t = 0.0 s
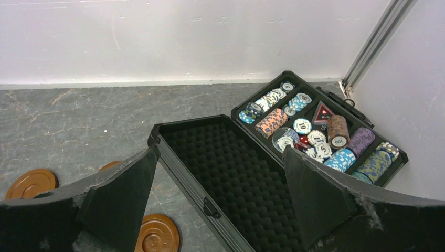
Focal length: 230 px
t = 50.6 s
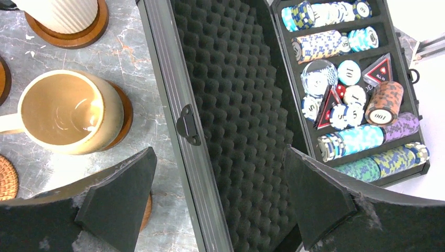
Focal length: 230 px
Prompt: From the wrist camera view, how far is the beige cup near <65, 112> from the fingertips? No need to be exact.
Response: 250 mm

